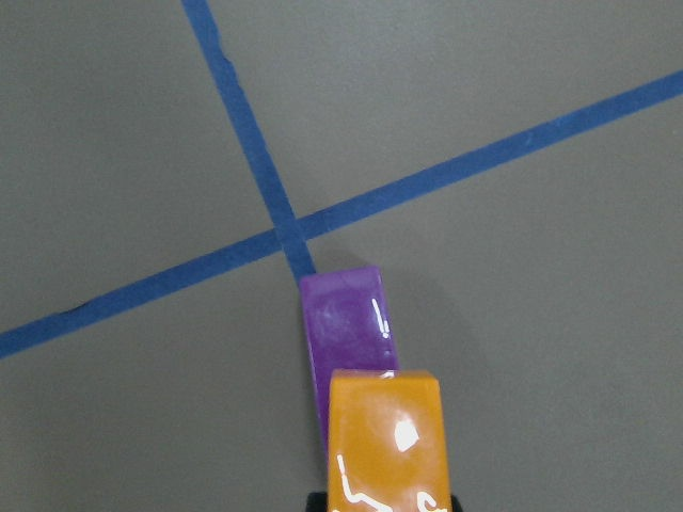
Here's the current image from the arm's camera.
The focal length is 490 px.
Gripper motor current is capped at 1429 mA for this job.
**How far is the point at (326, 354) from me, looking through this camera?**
18.5 cm

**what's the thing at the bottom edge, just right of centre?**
glossy orange block

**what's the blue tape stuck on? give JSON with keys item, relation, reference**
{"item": "blue tape", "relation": "on", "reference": "grey surface"}

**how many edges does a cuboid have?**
A cuboid has 12 edges.

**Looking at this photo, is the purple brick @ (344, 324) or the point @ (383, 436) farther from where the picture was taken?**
The purple brick

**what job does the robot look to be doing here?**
handling blocks, possibly stacking them

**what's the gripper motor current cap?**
1429 mA

